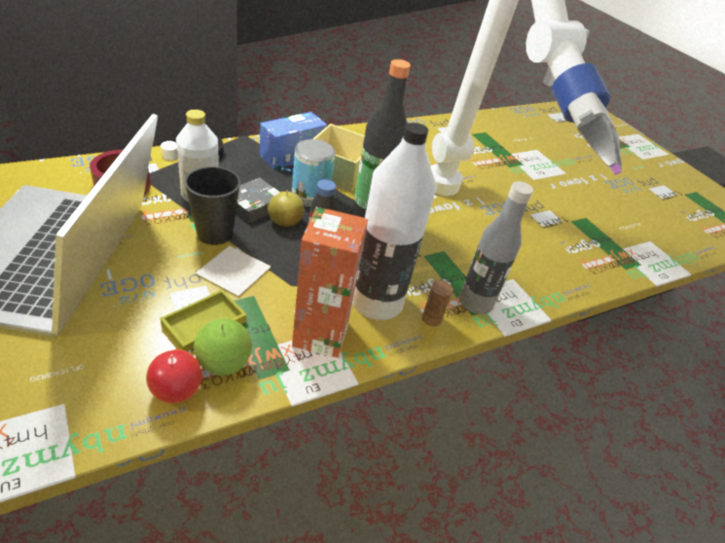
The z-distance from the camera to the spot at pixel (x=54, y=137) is 79.3 inches.
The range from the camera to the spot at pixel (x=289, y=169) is 44.9 inches.
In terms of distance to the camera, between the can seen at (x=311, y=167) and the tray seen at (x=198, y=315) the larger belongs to the can.
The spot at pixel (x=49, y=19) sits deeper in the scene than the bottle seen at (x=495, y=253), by 36.5 inches.
